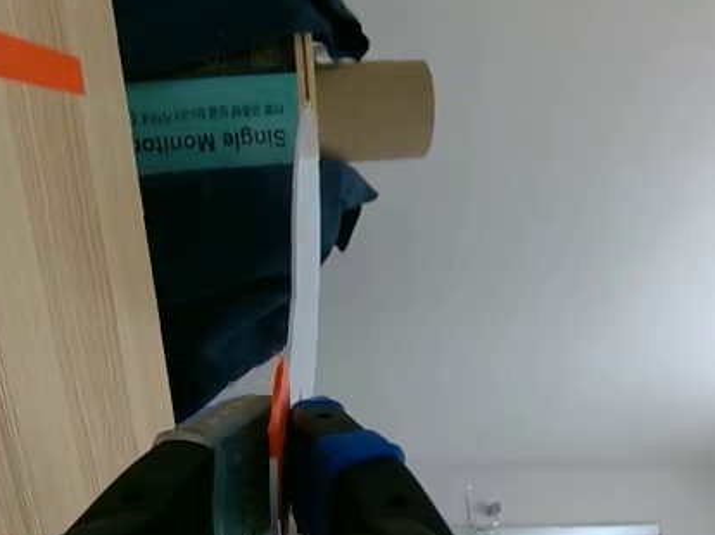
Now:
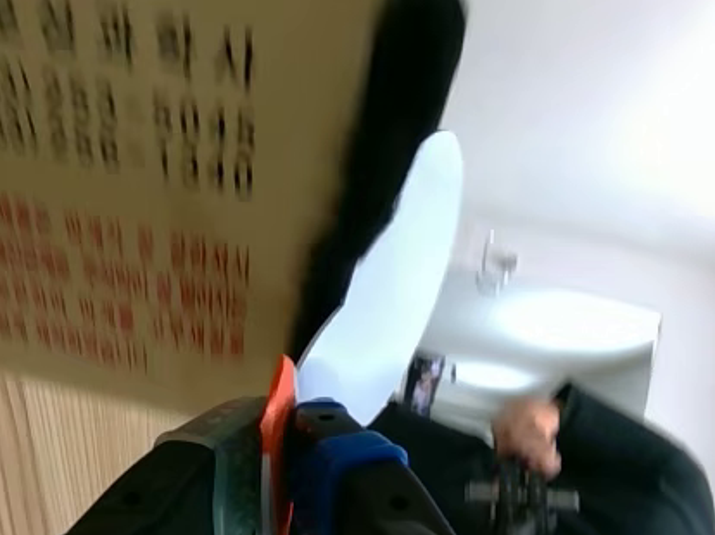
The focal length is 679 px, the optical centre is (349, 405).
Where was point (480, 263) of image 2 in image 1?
[466, 516]
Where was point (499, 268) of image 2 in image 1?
[486, 515]
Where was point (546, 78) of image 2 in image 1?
[472, 357]
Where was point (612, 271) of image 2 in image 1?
[596, 493]
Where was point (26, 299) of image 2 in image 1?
out of view
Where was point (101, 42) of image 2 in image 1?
out of view
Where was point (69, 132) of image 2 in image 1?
out of view
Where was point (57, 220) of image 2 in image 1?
out of view
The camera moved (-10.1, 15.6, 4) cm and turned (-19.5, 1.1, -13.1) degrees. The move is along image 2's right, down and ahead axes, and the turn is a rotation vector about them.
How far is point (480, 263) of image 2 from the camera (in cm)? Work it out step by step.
Match in image 1: (466, 516)
Lens distortion: small
Without the rotation = (466, 516) rotated by (19.5, -1.1, 13.1) degrees = (451, 307)
Shift in y = 307 - 263 = 44 px
Pixels from centre = 307 - 405 = -98 px
Depth = (focal length * move down - pixels from centre * move ahead) / shift = (679 * 15.6 - (-98) * 4) / 44 = (10592.4 - (-392)) / 44 = 10984.4 / 44 = 249.6 cm
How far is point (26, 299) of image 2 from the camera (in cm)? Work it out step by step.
Match in image 1: out of view, so can't triangulate
Depth by eye: about 14.9 cm
